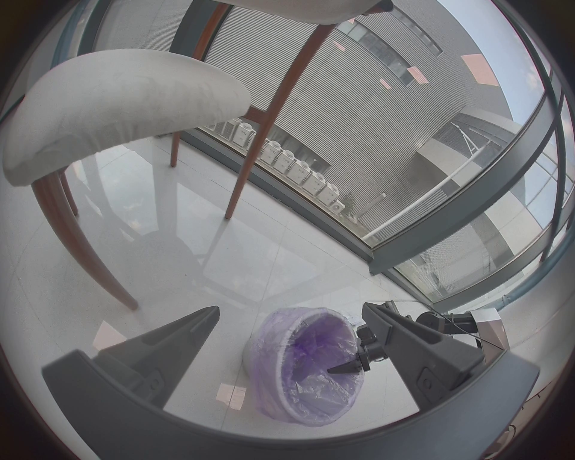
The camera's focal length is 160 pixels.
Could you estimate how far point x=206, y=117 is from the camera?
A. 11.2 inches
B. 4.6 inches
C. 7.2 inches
B.
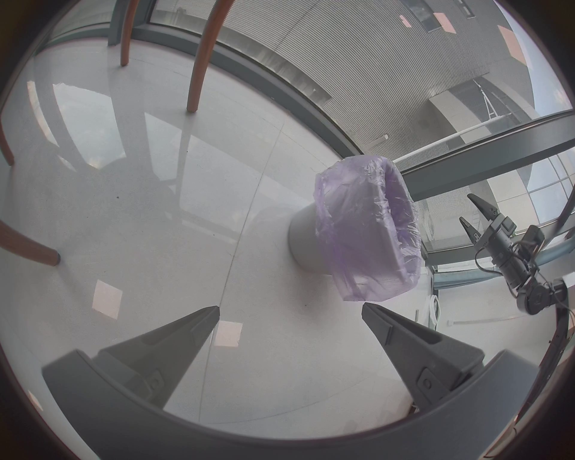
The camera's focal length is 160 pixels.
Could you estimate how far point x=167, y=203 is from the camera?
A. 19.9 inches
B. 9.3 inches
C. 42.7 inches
B.
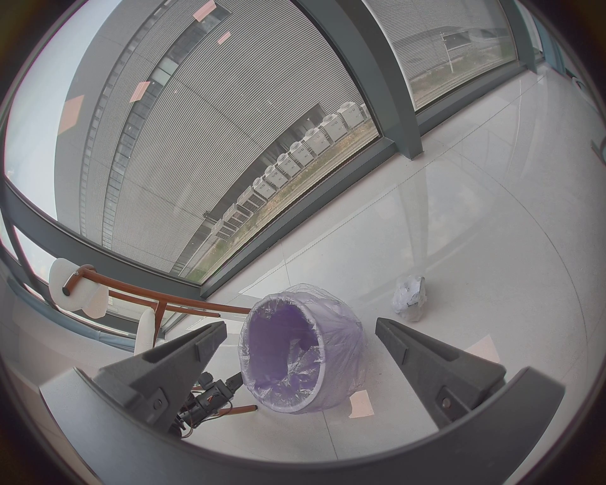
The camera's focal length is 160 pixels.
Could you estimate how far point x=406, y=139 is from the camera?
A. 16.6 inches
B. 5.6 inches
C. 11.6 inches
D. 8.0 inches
A.
